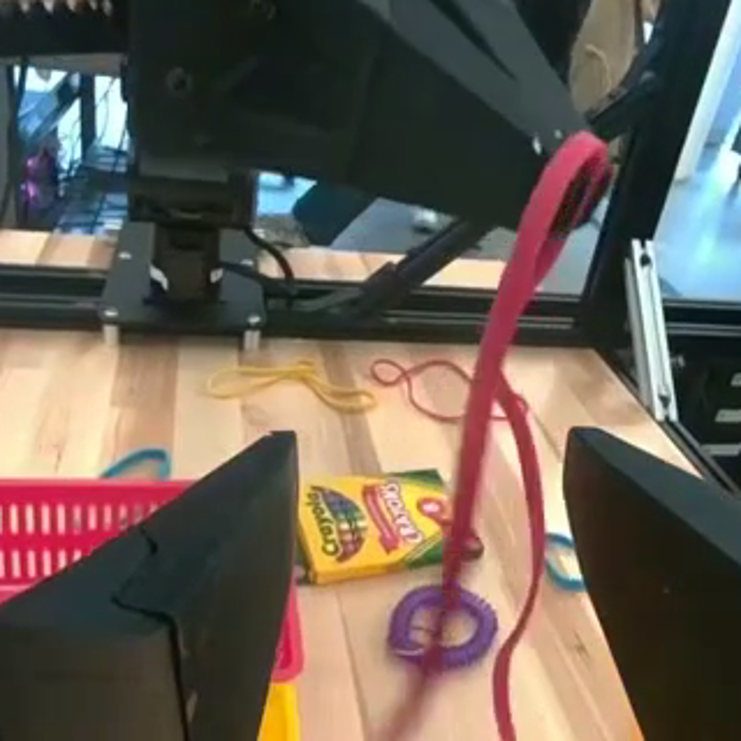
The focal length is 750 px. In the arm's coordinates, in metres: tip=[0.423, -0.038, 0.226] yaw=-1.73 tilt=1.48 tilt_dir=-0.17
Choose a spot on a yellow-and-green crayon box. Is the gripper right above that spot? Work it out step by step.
Yellow-and-green crayon box: pixel (371, 519)
Spot straight below the gripper: below the picture
Gap right in the picture ≈ 0.014 m
Gap up in the picture ≈ 0.250 m
Picture right, in the arm's axes = (cos(yaw), sin(yaw)) = (cos(-1.73), sin(-1.73)) = (-0.159, -0.987)
Picture up, in the arm's axes = (-sin(yaw), cos(yaw)) = (0.987, -0.159)
Move = gap right × picture right + gap up × picture up = 0.014 × (-0.159, -0.987) + 0.250 × (0.987, -0.159) = (0.245, -0.054) m
New position = tip + move = (0.423, -0.038) + (0.245, -0.054) = (0.668, -0.092) m
Length of the move = √(0.245² + (-0.054)²) = 0.251 m
Lined up (within 0.02 m)? 0.251 ≥ 0.02, so no
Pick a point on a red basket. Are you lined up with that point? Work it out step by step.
Red basket: pixel (15, 529)
Spot straight below the gripper: below the picture
Gap right in the picture ≈ -0.158 m
Gap up in the picture ≈ 0.188 m
Picture right, in the arm's axes = (cos(yaw), sin(yaw)) = (cos(-1.73), sin(-1.73)) = (-0.159, -0.987)
Picture up, in the arm's axes = (-sin(yaw), cos(yaw)) = (0.987, -0.159)
Move = gap right × picture right + gap up × picture up = -0.158 × (-0.159, -0.987) + 0.188 × (0.987, -0.159) = (0.211, 0.126) m
New position = tip + move = (0.423, -0.038) + (0.211, 0.126) = (0.634, 0.088) m
Length of the move = √(0.211² + 0.126²) = 0.246 m
Lined up (within 0.02 m)? 0.246 ≥ 0.02, so no
